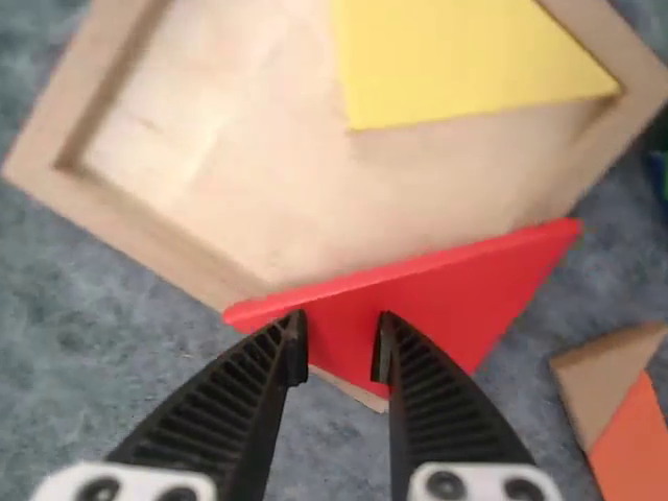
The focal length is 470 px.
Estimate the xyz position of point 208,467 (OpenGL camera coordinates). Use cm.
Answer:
(-2.0, -3.7, -7.9)

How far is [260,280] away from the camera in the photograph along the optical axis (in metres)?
0.137

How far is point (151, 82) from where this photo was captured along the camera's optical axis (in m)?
0.120

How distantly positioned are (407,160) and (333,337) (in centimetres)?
5.2

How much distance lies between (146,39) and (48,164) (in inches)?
1.60

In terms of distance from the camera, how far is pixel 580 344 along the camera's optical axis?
149mm

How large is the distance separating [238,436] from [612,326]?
0.394 ft

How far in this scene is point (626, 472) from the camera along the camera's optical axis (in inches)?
6.12

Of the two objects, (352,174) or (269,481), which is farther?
(269,481)

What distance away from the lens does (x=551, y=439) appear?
0.519ft

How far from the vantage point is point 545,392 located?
6.02 inches

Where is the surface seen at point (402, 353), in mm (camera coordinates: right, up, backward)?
(17, -25, -108)

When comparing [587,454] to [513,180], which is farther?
[587,454]

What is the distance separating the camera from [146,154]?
0.126 m

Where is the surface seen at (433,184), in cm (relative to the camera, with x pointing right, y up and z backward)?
(2.9, 1.7, -13.0)

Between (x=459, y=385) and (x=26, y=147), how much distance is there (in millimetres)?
119

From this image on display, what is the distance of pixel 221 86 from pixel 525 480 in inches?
4.21

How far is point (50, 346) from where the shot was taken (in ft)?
0.471

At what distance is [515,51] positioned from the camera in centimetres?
11.3

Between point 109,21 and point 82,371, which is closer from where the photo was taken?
point 109,21

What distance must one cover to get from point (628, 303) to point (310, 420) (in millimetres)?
105
